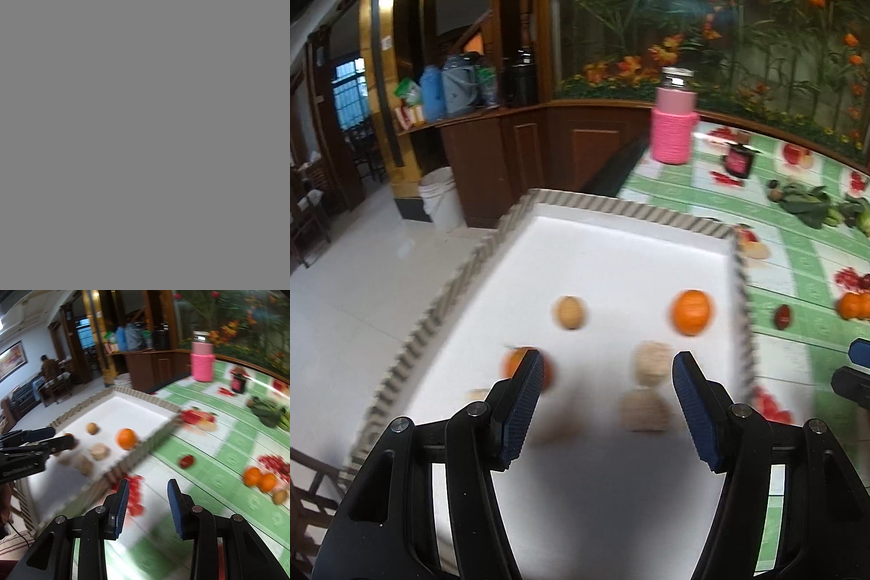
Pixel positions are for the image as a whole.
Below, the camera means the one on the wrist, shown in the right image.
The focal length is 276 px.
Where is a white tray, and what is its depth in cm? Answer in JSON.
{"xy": [566, 249], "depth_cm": 27.0}
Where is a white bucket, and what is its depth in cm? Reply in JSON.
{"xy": [441, 196], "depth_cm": 143.6}
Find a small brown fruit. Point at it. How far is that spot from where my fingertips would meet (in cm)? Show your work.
Where the fingertips would meet: at (607, 363), depth ≈ 13.1 cm
Small brown fruit: at (569, 312), depth ≈ 19.5 cm
Forward = object depth - fingertip depth = 19.5 - 13.1 = 6.4 cm
Right of the fingertips ≈ -2.7 cm
Down from the fingertips ≈ -2.0 cm
Distance = √(forward² + right² + down²) = √(6.4² + (-2.7)² + (-2.0)²) = 7.2 cm
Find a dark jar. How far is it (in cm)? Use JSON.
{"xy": [739, 161], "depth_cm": 42.9}
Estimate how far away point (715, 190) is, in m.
0.40
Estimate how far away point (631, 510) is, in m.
0.12
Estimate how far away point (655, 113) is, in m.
0.41
